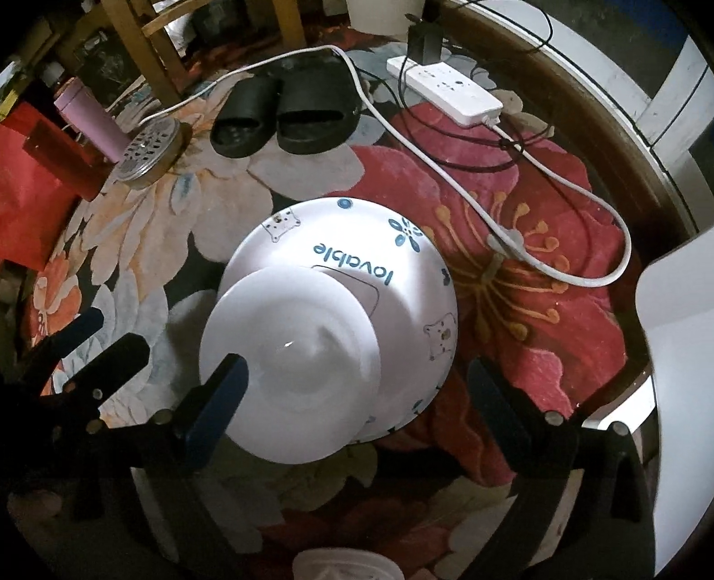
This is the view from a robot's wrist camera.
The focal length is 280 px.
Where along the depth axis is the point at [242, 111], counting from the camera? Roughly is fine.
29 centimeters.
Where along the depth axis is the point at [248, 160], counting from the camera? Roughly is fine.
32 centimeters.
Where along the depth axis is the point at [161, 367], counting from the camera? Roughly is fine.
25 centimeters.
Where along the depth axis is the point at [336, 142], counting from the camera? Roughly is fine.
30 centimeters.
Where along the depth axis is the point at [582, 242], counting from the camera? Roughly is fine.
26 centimeters.
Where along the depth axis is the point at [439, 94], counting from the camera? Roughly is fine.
30 centimeters.
